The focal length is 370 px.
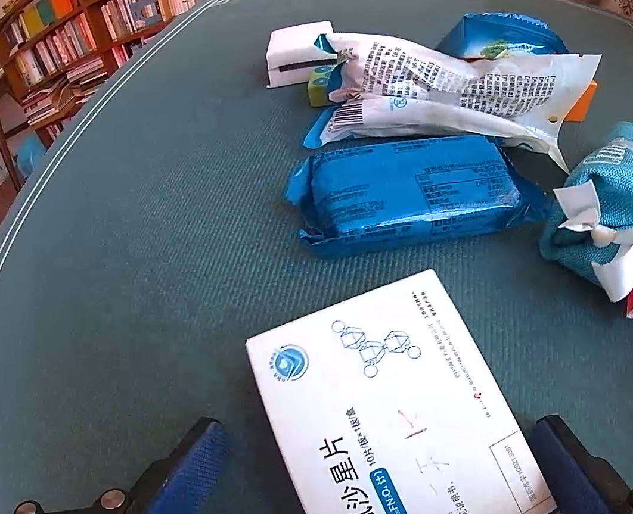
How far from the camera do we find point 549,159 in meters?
0.160

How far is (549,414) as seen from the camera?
0.086m

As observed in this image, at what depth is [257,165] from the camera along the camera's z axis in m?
0.185

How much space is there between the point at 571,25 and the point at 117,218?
0.475 m

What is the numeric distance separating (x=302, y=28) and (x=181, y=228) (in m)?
0.167

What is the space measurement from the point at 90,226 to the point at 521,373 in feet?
0.752

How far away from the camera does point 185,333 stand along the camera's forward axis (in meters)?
0.136

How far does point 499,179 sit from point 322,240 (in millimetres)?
72

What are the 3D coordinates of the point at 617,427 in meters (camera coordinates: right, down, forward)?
(0.103, 0.056, 0.085)

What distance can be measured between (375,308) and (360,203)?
4.2 centimetres

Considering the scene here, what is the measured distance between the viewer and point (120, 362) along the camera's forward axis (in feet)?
0.441

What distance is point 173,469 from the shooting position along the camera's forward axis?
0.078 meters

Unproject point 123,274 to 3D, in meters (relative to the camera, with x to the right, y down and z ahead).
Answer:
(-0.094, 0.005, 0.161)

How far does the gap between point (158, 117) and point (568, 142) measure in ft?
0.896

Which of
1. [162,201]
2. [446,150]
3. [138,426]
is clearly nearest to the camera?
[138,426]

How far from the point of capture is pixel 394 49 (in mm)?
143

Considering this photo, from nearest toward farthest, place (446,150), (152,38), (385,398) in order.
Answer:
(385,398)
(446,150)
(152,38)

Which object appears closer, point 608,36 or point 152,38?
point 608,36

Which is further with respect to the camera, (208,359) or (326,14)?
(326,14)

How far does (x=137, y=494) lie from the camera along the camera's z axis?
6.7 centimetres

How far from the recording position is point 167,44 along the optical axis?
354mm

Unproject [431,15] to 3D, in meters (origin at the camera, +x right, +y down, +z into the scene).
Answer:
(0.097, -0.244, 0.292)

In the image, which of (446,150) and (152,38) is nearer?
(446,150)
